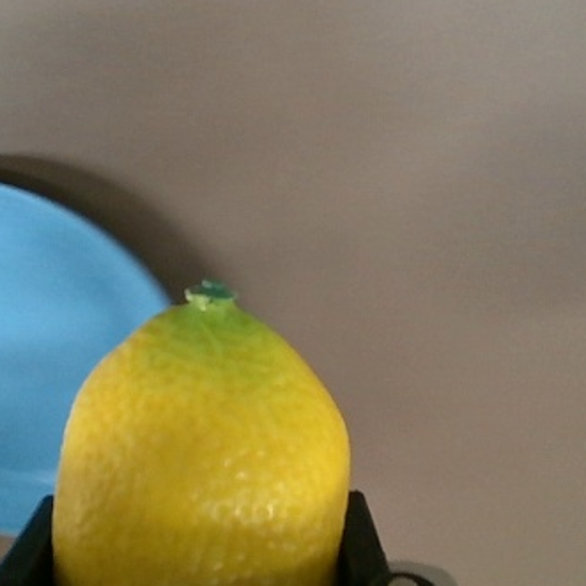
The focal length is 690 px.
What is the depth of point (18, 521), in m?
0.37
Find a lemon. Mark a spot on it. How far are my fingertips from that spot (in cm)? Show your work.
Where the fingertips would meet: pixel (203, 519), depth ≈ 16.4 cm
Lemon: pixel (202, 480), depth ≈ 11.9 cm
Ahead = object depth - fingertip depth = 11.9 - 16.4 = -4.5 cm
Right of the fingertips ≈ 0.3 cm
Down from the fingertips ≈ -2.3 cm
Straight-line distance = √(ahead² + right² + down²) = √((-4.5)² + 0.3² + (-2.3)²) = 5.1 cm
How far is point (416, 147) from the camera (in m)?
0.28
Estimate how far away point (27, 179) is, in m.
0.30
